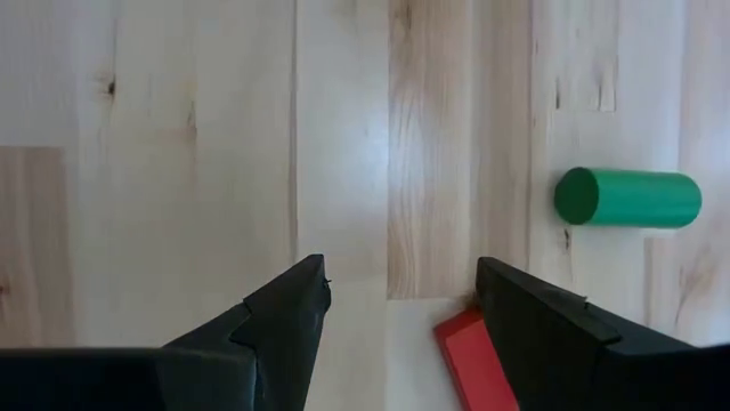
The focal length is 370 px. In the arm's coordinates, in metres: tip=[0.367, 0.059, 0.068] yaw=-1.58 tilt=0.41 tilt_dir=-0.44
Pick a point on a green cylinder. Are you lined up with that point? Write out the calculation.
Green cylinder: at (627, 198)
Going straight down, the gripper lands at: (365, 247)
Offset right in the picture: about 0.123 m
Offset up in the picture: about 0.025 m
Picture right, in the arm's axes = (cos(yaw), sin(yaw)) = (cos(-1.58), sin(-1.58)) = (-0.009, -1.000)
Picture up, in the arm's axes = (-sin(yaw), cos(yaw)) = (1.000, -0.009)
Move = offset right * picture right + offset up * picture up = 0.123 * (-0.009, -1.000) + 0.025 * (1.000, -0.009) = (0.024, -0.123) m
New position = tip + move = (0.367, 0.059) + (0.024, -0.123) = (0.391, -0.064) m
Length of the move = sqrt(0.024^2 + (-0.123)^2) = 0.125 m
Lined up (within 0.02 m)? 0.125 >= 0.02, so no
